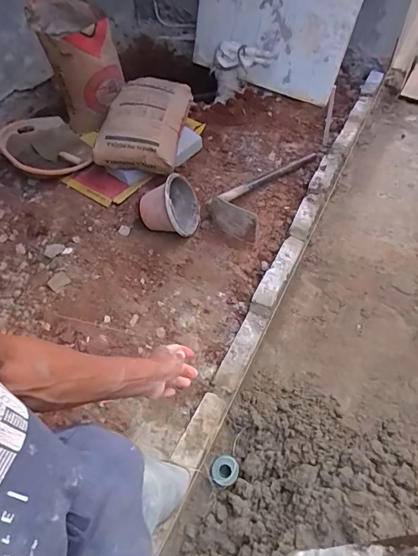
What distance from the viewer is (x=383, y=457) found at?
1273mm

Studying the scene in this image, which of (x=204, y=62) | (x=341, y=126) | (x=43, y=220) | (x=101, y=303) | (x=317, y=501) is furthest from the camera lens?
(x=204, y=62)

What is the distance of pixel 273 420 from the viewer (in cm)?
137.1

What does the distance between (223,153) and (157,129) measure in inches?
14.54

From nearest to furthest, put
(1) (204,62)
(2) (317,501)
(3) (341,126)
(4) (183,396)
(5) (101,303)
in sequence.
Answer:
(2) (317,501), (4) (183,396), (5) (101,303), (3) (341,126), (1) (204,62)

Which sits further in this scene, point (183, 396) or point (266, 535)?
point (183, 396)

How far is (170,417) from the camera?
130.7 cm

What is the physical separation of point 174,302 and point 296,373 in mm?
535

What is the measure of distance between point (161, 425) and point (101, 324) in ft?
1.459

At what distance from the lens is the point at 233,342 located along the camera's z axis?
1400mm

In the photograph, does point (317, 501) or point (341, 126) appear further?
point (341, 126)

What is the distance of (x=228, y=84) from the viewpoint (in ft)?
7.214

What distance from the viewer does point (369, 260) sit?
178.2 cm

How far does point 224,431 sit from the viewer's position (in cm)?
135.0

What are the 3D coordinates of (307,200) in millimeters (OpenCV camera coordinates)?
(435, -347, 1749)

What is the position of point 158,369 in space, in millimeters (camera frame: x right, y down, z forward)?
(-74, 135, 589)

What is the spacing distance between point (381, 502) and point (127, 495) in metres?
0.970

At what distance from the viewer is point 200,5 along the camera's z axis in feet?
7.166

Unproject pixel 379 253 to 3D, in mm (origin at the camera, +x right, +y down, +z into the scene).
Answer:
(777, -112, 1798)

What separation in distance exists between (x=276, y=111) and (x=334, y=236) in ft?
2.410

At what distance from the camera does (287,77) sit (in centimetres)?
203.2

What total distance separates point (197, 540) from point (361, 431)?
24.90 inches

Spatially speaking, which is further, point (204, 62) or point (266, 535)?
point (204, 62)
